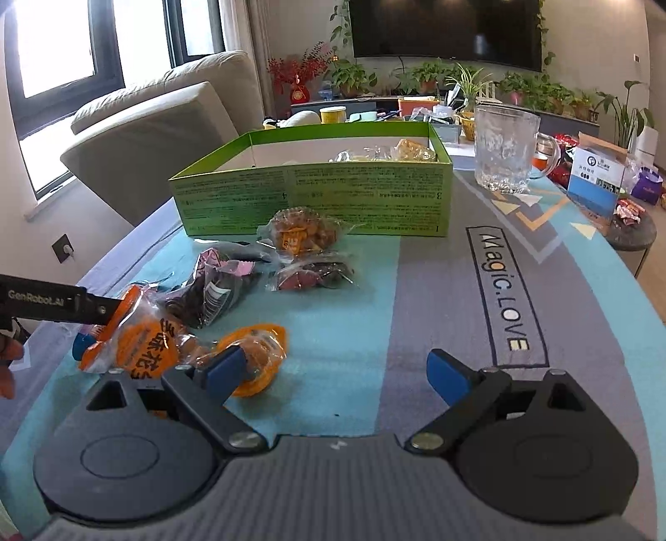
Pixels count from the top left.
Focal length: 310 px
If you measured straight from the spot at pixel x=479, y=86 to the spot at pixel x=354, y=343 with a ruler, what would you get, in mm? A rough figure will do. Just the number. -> 1303
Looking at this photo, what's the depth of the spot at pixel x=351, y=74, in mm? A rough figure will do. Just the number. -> 2029
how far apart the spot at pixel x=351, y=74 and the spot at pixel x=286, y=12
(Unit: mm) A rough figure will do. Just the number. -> 841
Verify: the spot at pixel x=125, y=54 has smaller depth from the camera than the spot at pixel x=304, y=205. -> No.
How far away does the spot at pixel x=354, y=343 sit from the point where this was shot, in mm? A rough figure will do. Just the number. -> 180
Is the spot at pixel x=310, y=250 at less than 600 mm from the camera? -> Yes.
